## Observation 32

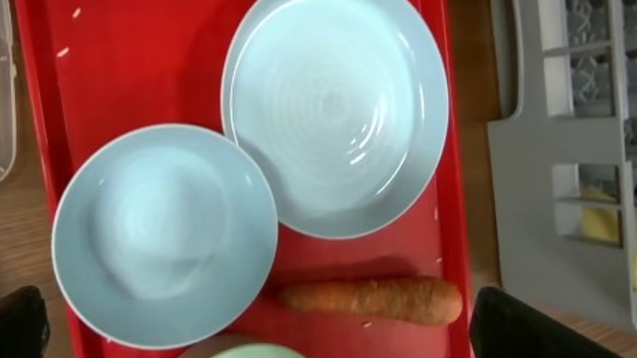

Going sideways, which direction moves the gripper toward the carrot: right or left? right
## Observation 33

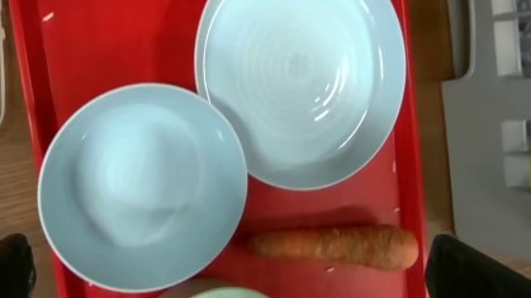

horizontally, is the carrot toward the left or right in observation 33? right
